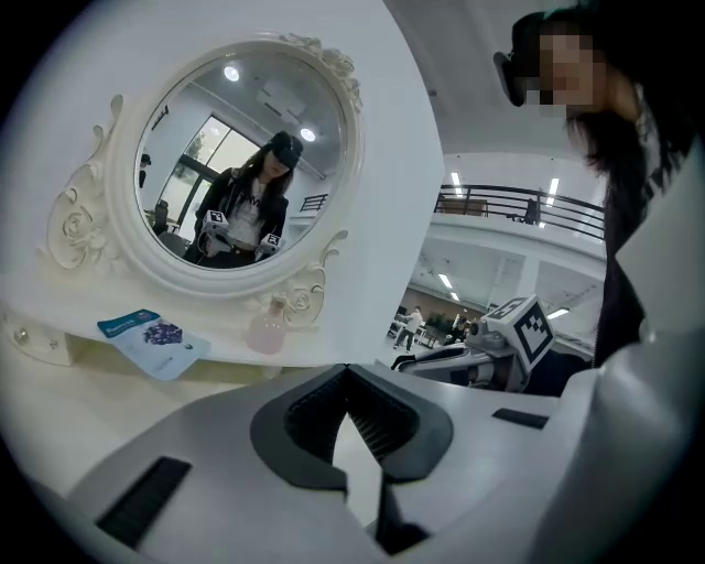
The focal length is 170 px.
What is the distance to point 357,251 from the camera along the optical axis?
54.4 centimetres

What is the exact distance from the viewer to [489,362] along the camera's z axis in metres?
0.138

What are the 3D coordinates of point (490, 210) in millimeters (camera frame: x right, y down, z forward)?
(2576, -1328, 2397)

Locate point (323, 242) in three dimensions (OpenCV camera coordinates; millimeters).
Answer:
(-72, -102, 417)

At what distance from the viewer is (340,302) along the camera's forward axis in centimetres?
55.8

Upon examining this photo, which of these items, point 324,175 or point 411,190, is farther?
point 411,190

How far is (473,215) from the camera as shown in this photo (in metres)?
2.499

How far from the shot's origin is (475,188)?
102.21 inches

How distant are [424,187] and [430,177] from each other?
4.21 inches

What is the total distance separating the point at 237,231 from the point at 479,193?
4.007 m

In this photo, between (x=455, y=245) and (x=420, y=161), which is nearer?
(x=420, y=161)

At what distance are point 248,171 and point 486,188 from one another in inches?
155.69

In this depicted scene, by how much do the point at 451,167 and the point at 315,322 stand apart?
573.1 cm

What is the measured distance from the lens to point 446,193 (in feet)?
9.771

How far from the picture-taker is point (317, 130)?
340 millimetres

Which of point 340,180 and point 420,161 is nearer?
point 340,180

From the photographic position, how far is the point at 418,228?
2.780 ft

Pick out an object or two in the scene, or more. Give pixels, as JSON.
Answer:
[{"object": "oval carved mirror", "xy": [237, 155]}]
